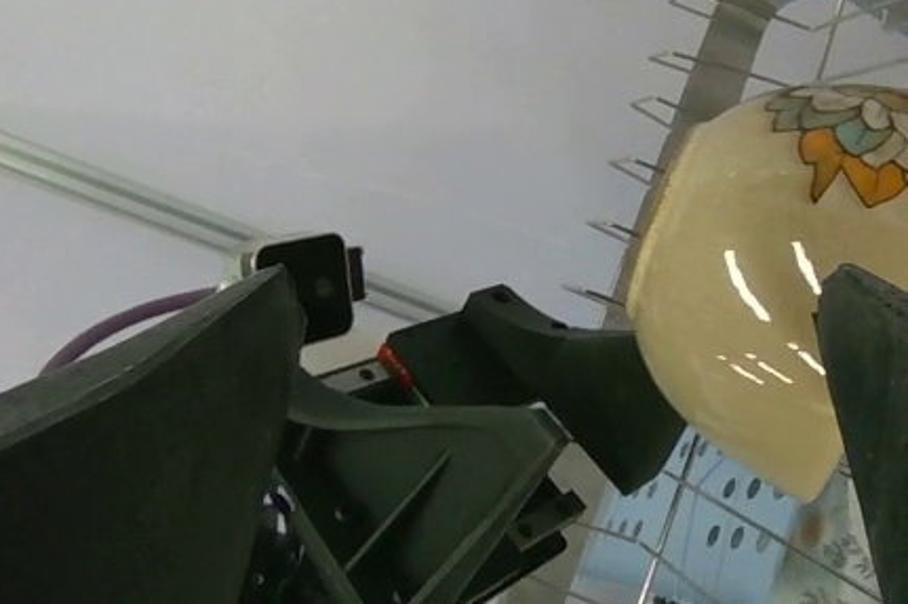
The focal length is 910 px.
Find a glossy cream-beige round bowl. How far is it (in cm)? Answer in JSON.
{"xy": [799, 188], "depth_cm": 19.4}
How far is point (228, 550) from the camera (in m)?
0.116
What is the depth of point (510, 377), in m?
0.343
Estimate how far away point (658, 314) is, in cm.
21.8
